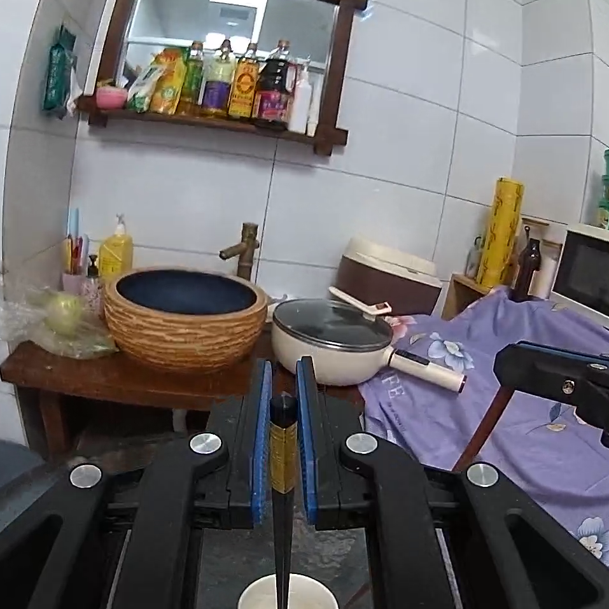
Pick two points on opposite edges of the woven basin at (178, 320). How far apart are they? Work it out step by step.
True span ≈ 34.7 cm
Edge pixels: (106, 320), (265, 320)
Span in the image = 265 − 106 = 159 px
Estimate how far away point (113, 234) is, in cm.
102.6
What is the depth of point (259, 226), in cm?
116.2
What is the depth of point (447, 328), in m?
0.984
